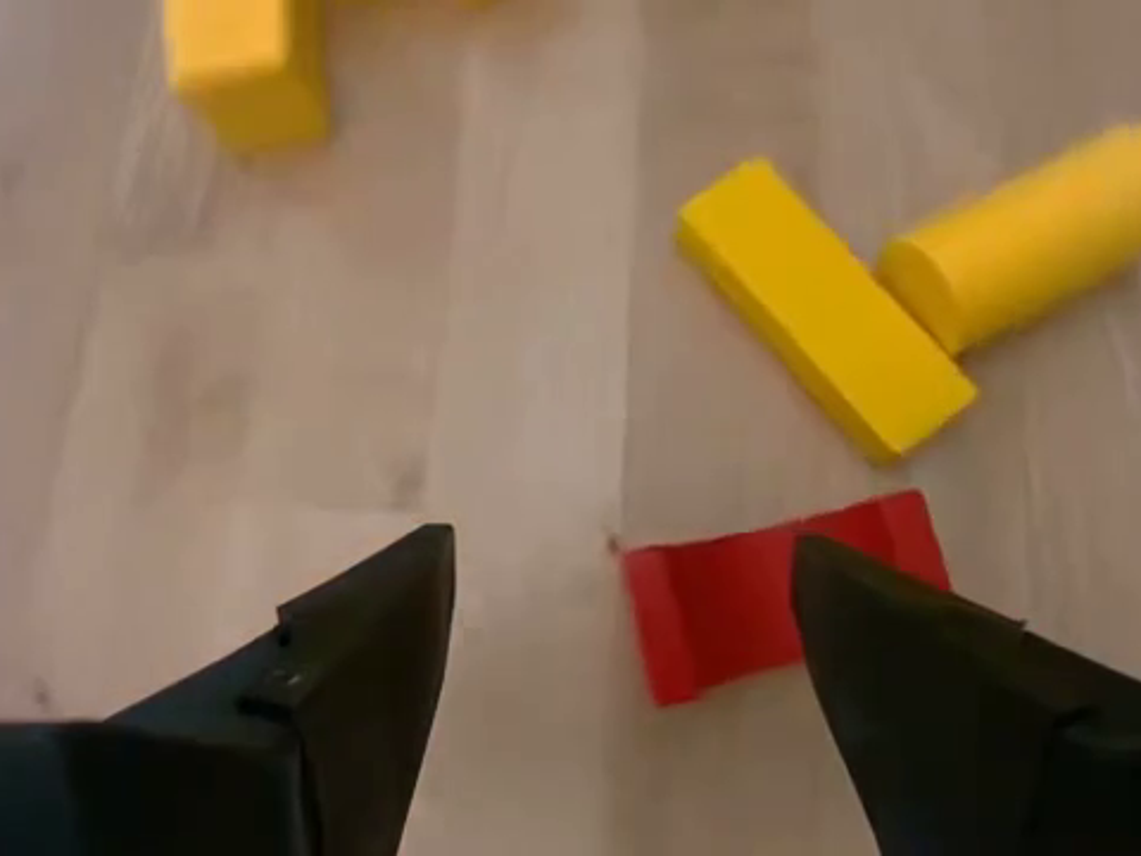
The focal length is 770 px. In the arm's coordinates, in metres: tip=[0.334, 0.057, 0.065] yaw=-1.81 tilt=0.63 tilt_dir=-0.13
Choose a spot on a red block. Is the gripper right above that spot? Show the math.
Red block: at (709, 586)
Spot straight below the gripper: (635, 599)
Offset right in the picture ≈ 0.016 m
Offset up in the picture ≈ 0.003 m
Picture right, in the arm's axes = (cos(yaw), sin(yaw)) = (cos(-1.81), sin(-1.81)) = (-0.237, -0.972)
Picture up, in the arm's axes = (-sin(yaw), cos(yaw)) = (0.972, -0.237)
Move = offset right · picture right + offset up · picture up = 0.016 · (-0.237, -0.972) + 0.003 · (0.972, -0.237) = (-0.001, -0.016) m
Goal = tip + move = (0.334, 0.057) + (-0.001, -0.016) = (0.333, 0.041) m
Length of the move = √((-0.001)² + (-0.016)²) = 0.016 m
Lined up (within 0.02 m)? 0.016 < 0.02, so yes
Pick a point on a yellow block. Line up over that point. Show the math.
Yellow block: at (887, 384)
Spot straight below the gripper: (635, 599)
Offset right in the picture ≈ 0.057 m
Offset up in the picture ≈ 0.046 m
Picture right, in the arm's axes = (cos(yaw), sin(yaw)) = (cos(-1.81), sin(-1.81)) = (-0.237, -0.972)
Picture up, in the arm's axes = (-sin(yaw), cos(yaw)) = (0.972, -0.237)
Move = offset right · picture right + offset up · picture up = 0.057 · (-0.237, -0.972) + 0.046 · (0.972, -0.237) = (0.031, -0.066) m
Goal = tip + move = (0.334, 0.057) + (0.031, -0.066) = (0.365, -0.009) m
Length of the move = √(0.031² + (-0.066)²) = 0.073 m
Lined up before the move (within 0.02 m)? 0.073 ≥ 0.02, so no
